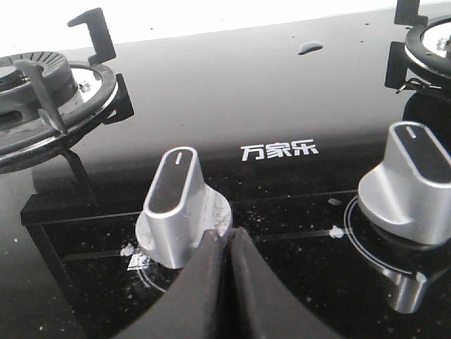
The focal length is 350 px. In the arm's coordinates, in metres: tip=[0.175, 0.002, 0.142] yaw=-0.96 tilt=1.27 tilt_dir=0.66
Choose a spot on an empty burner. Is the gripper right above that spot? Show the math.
Empty burner: pixel (42, 92)
Going straight down, the gripper lands at: (234, 311)
Offset right in the picture ≈ -0.131 m
Offset up in the picture ≈ 0.151 m
Picture right, in the arm's axes = (cos(yaw), sin(yaw)) = (cos(-0.96), sin(-0.96)) = (0.574, -0.819)
Picture up, in the arm's axes = (-sin(yaw), cos(yaw)) = (0.819, 0.574)
Move = offset right * picture right + offset up * picture up = -0.131 * (0.574, -0.819) + 0.151 * (0.819, 0.574) = (0.048, 0.194) m
Target = tip + move = (0.175, 0.002) + (0.048, 0.194) = (0.223, 0.196) m
Length of the move = sqrt(0.048^2 + 0.194^2) = 0.200 m
Lined up (within 0.02 m)? 0.200 >= 0.02, so no
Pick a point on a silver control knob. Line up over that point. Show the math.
Silver control knob: pixel (180, 205)
Going straight down, the gripper lands at: (234, 311)
Offset right in the picture ≈ -0.016 m
Offset up in the picture ≈ 0.020 m
Picture right, in the arm's axes = (cos(yaw), sin(yaw)) = (cos(-0.96), sin(-0.96)) = (0.574, -0.819)
Picture up, in the arm's axes = (-sin(yaw), cos(yaw)) = (0.819, 0.574)
Move = offset right * picture right + offset up * picture up = -0.016 * (0.574, -0.819) + 0.020 * (0.819, 0.574) = (0.007, 0.025) m
Target = tip + move = (0.175, 0.002) + (0.007, 0.025) = (0.182, 0.027) m
Length of the move = sqrt(0.007^2 + 0.025^2) = 0.026 m
Lined up to begin with (within 0.02 m)? 0.026 >= 0.02, so no
